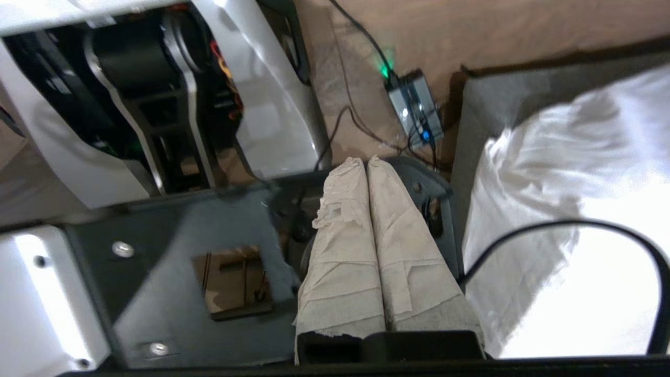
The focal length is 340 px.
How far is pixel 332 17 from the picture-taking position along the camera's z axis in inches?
30.87

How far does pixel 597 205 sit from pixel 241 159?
2.040 ft

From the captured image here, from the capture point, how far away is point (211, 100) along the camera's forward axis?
0.618 meters

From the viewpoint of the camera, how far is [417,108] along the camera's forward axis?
92.5 cm

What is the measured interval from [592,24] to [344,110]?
2.109 ft

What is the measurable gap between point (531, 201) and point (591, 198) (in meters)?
0.084

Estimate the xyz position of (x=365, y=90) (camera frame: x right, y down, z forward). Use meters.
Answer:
(0.076, -0.265, 0.922)

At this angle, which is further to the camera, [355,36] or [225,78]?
[355,36]

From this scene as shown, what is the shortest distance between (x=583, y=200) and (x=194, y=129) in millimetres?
651

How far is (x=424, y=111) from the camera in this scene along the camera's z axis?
3.060 feet

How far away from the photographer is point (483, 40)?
0.842 metres

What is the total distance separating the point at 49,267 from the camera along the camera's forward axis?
0.258 meters

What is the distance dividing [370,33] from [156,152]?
0.548 meters

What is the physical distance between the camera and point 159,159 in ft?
2.139

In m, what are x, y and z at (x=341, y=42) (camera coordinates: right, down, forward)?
(0.011, -0.357, 0.827)

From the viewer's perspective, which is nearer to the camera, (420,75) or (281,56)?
(281,56)

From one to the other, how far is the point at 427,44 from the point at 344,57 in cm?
20.7

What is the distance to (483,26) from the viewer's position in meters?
0.819

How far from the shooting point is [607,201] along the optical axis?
51.7 cm

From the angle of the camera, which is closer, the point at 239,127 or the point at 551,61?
the point at 239,127

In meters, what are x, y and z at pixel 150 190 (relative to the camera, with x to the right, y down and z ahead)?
(-0.387, 0.003, 0.703)
